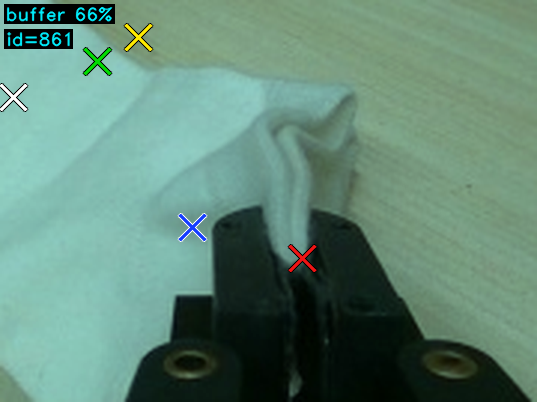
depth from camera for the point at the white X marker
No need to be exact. 17 centimetres
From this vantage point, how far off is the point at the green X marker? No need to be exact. 17 centimetres
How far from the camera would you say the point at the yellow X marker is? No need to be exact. 18 centimetres
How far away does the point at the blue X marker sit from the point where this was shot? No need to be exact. 13 centimetres
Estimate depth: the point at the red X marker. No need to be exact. 10 centimetres
